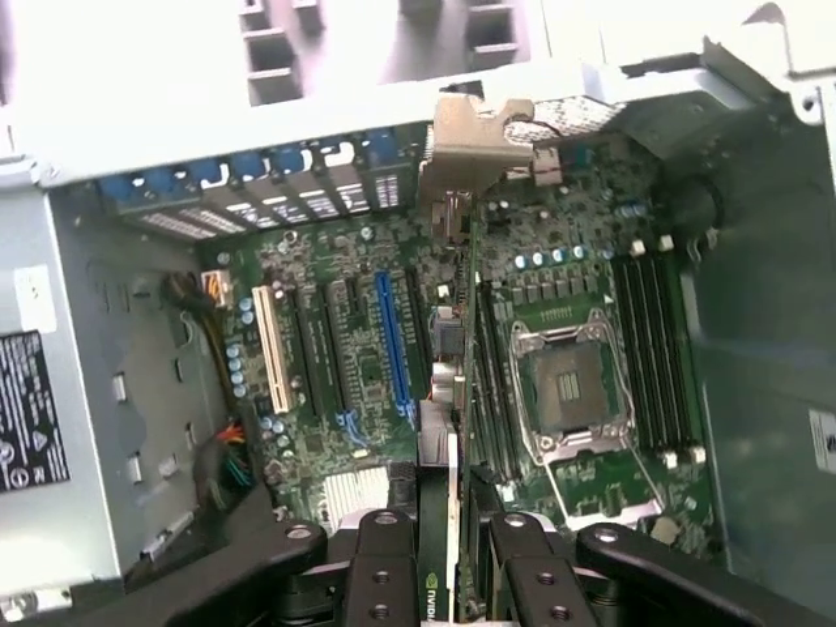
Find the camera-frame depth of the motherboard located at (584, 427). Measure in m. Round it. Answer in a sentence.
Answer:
That's 0.36 m.
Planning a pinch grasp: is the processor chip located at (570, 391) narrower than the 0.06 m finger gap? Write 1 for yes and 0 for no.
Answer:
1
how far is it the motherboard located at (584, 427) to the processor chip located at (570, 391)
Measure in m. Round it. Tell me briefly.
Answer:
Around 0.03 m.
